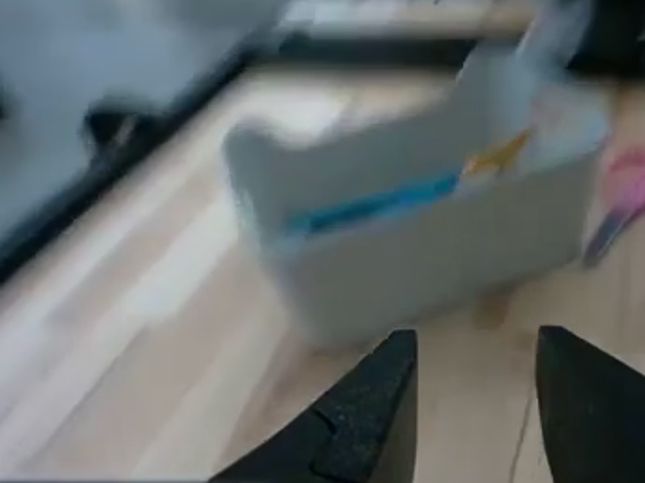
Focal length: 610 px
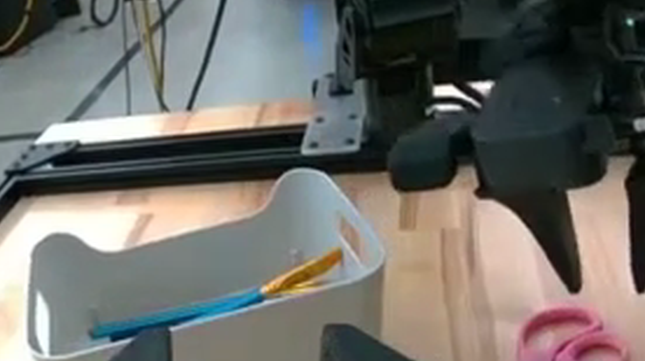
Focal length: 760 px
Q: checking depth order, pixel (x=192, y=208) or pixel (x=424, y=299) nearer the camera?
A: Pixel (x=424, y=299)
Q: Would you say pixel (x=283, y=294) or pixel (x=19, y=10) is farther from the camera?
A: Pixel (x=19, y=10)
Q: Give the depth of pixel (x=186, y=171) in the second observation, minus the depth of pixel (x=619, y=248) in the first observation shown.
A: 35.6 centimeters
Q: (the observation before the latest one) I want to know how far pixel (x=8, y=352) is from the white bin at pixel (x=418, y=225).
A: About 27.0 centimeters
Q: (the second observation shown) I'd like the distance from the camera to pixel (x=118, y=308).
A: About 49.5 centimeters
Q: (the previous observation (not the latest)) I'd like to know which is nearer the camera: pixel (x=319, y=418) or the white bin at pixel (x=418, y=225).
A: Pixel (x=319, y=418)
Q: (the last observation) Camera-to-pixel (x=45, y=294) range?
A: About 44.3 centimeters
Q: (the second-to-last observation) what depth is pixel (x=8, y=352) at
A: About 39.9 centimeters
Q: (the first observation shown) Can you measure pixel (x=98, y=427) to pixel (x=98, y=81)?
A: About 338.8 centimeters
